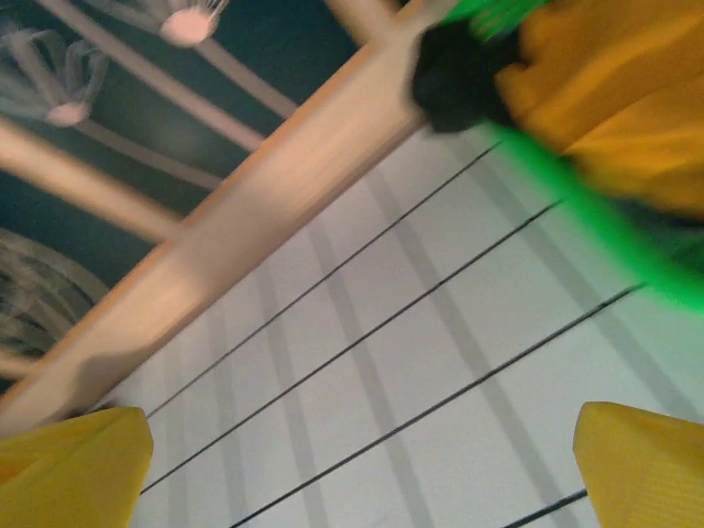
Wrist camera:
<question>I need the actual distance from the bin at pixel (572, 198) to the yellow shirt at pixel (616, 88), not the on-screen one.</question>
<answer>0.069 m.</answer>
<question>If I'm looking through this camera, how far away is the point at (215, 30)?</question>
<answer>0.409 m.</answer>
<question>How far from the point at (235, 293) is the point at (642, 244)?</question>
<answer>0.496 m.</answer>
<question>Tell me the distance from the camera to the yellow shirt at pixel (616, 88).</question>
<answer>0.260 m.</answer>
